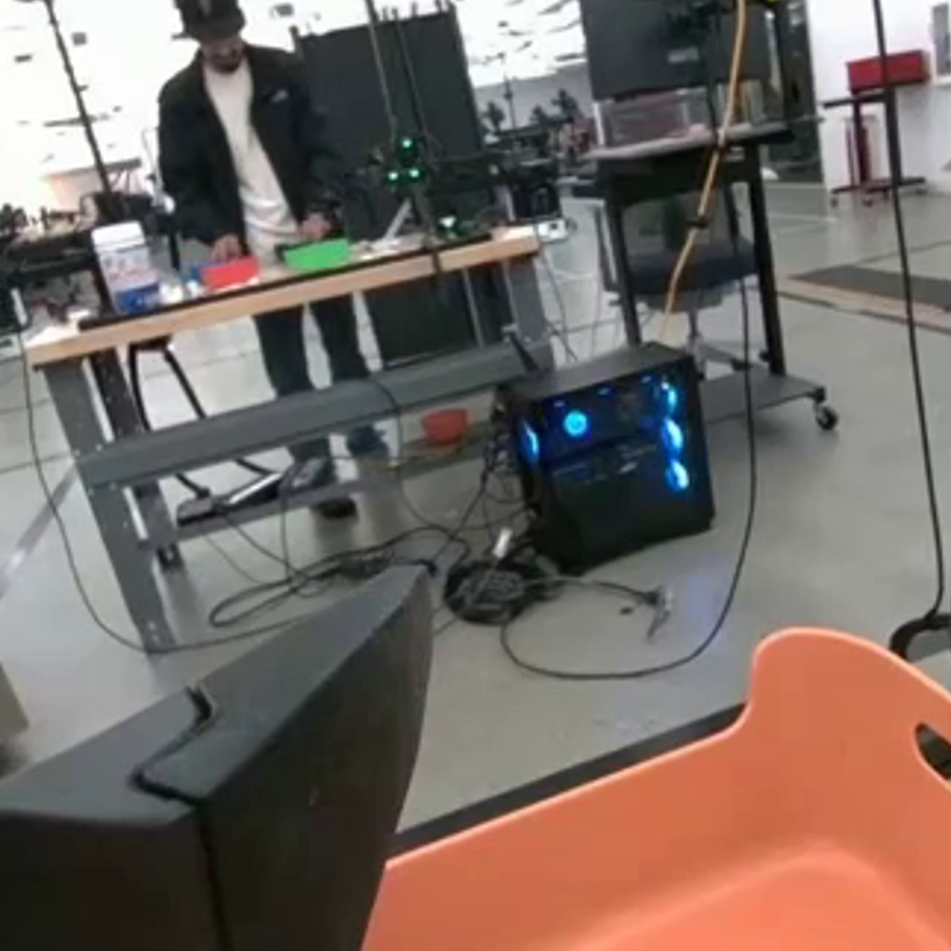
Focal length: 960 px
Operator: Starting from the current fingertip position, how should the arm move in the gripper frame to reach the orange bin at (x=784, y=837)? Reply in plain English.
Robot: Go 50 millimeters right, 178 millimeters down and 153 millimeters forward.
